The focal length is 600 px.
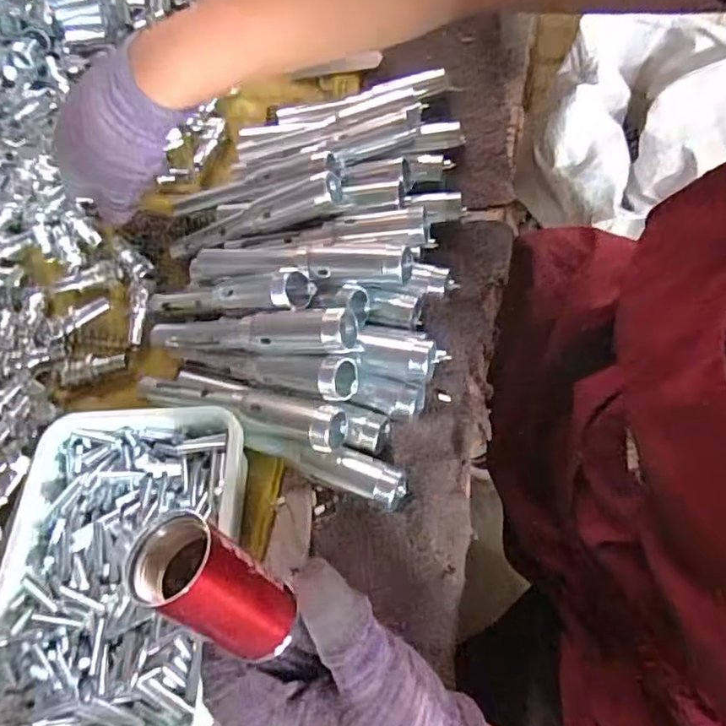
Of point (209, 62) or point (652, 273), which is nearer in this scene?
point (652, 273)

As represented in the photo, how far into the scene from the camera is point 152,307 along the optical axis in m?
0.434

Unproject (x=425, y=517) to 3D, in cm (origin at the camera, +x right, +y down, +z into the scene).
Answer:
(3.5, 8.7, 34.4)

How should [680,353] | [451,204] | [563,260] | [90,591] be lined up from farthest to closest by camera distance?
[563,260] → [451,204] → [90,591] → [680,353]

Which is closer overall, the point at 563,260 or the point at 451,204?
the point at 451,204

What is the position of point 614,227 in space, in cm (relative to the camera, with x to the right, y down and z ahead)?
(37.8, -20.4, 90.1)

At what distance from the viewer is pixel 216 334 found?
0.379 m

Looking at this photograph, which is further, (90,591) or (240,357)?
(240,357)

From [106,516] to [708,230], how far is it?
33.6 centimetres

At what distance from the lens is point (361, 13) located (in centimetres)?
33.7

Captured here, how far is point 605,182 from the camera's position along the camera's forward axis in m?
0.906

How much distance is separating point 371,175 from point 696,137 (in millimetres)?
697

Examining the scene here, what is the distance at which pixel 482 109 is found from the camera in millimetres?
481

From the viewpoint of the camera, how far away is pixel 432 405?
38.0 centimetres

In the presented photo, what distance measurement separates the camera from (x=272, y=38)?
34.2 cm

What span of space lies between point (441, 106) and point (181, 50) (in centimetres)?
22.6

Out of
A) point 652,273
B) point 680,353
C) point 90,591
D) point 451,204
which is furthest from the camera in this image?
point 451,204

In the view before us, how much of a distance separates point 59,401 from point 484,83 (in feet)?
1.334

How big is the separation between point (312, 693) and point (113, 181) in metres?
0.325

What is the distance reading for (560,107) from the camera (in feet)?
2.950

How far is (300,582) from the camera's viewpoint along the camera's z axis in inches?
8.83

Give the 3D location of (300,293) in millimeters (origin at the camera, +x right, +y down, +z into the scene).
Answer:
(-38, -42, 361)

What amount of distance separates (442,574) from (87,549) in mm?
200
